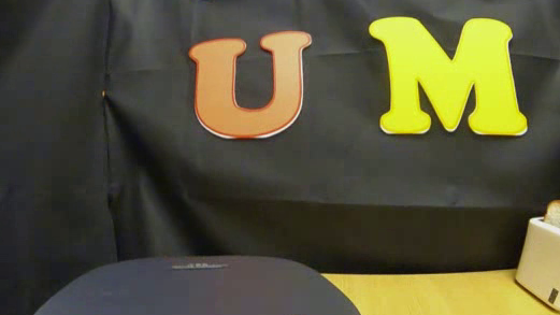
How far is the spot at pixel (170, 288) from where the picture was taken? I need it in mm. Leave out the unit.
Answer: 212
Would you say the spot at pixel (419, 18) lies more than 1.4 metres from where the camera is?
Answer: No
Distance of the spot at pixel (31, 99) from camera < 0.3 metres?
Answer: No
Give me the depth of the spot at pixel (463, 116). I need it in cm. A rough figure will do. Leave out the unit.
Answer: 64
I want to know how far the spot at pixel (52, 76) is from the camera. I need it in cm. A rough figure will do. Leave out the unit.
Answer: 73
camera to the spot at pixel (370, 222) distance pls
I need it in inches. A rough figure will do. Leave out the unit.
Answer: 28
